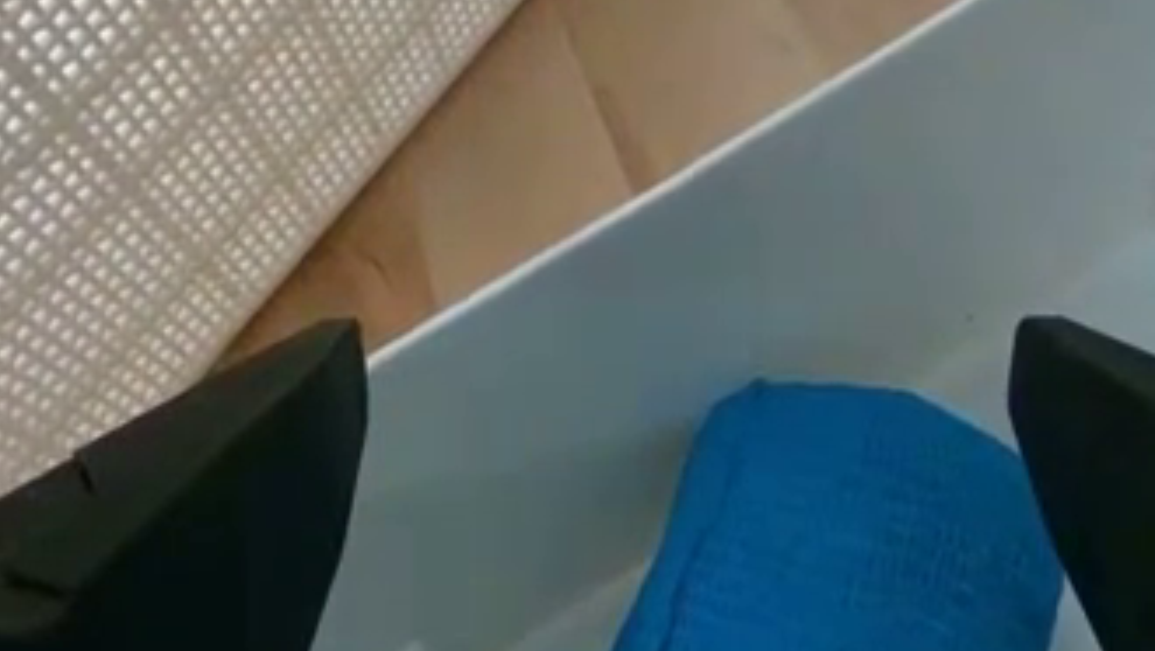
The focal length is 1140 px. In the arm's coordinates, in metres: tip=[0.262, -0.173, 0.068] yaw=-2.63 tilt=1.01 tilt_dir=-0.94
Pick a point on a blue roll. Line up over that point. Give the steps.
Blue roll: at (834, 575)
Spot straight below the gripper: (735, 511)
Gap right in the picture ≈ 0.011 m
Gap up in the picture ≈ -0.009 m
Picture right, in the arm's axes = (cos(yaw), sin(yaw)) = (cos(-2.63), sin(-2.63)) = (-0.872, -0.490)
Picture up, in the arm's axes = (-sin(yaw), cos(yaw)) = (0.490, -0.872)
Move = gap right · picture right + gap up · picture up = 0.011 · (-0.872, -0.490) + (-0.009) · (0.490, -0.872) = (-0.014, 0.002) m
Target = tip + move = (0.262, -0.173) + (-0.014, 0.002) = (0.248, -0.171) m
Length of the move = √((-0.014)² + 0.002²) = 0.014 m
Lined up before the move (within 0.02 m)? 0.014 < 0.02, so yes
